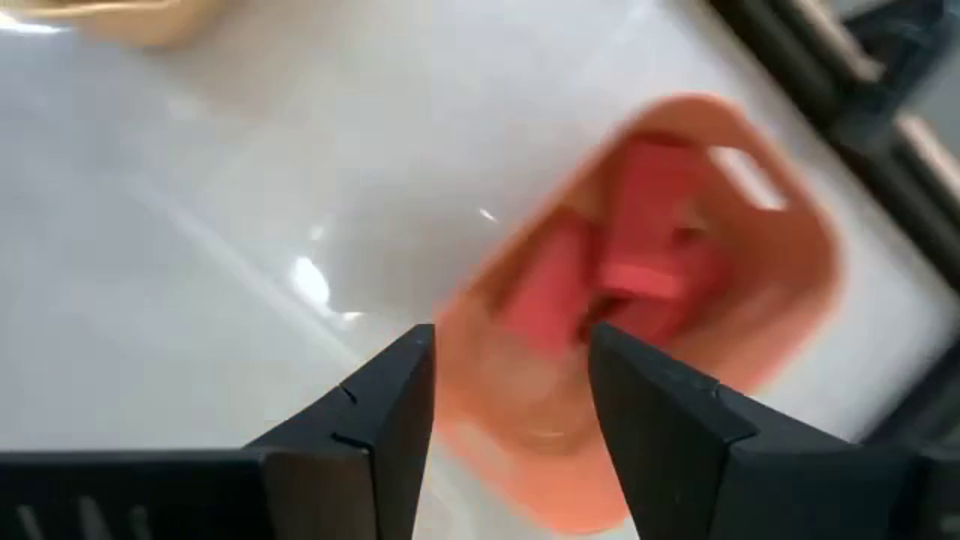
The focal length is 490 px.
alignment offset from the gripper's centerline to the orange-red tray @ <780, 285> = right: 11 centimeters, down: 2 centimeters
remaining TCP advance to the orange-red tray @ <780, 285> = 9 centimeters
